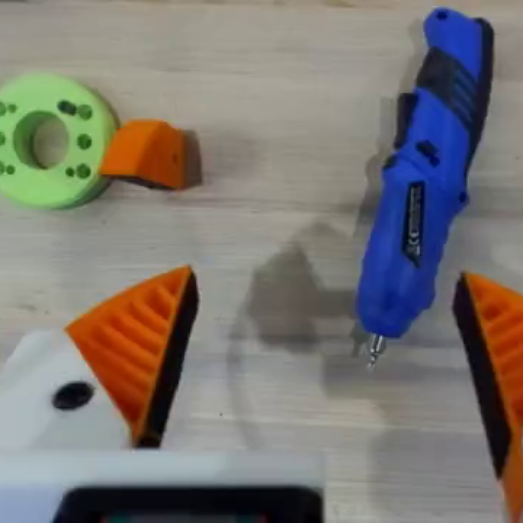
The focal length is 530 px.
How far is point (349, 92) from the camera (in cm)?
35.6
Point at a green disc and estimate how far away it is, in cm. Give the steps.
Position in the image: (37, 99)
Endpoints: (34, 207), (55, 76)
Apparent size = sqrt((55 - 34)^2 + (207 - 76)^2) = 133 px
Real size ≈ 8.6 cm
Depth = focal length * real size / apparent size = 530 * 8.6 / 133 = 34.3 cm
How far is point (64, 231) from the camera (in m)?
0.367
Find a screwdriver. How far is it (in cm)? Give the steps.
Position in the image: (443, 109)
Endpoints: (384, 183), (466, 201)
Apparent size = sqrt((466 - 384)^2 + (201 - 183)^2) = 84 px
Real size ≈ 5.3 cm
Depth = focal length * real size / apparent size = 530 * 5.3 / 84 = 33.4 cm
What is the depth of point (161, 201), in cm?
36.4
